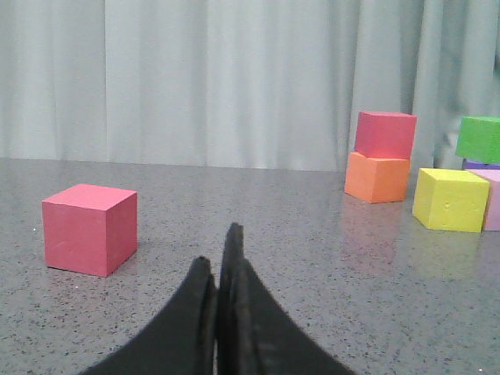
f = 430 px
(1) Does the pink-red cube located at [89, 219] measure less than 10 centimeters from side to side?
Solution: yes
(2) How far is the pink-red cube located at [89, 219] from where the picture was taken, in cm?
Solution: 35.7 centimeters
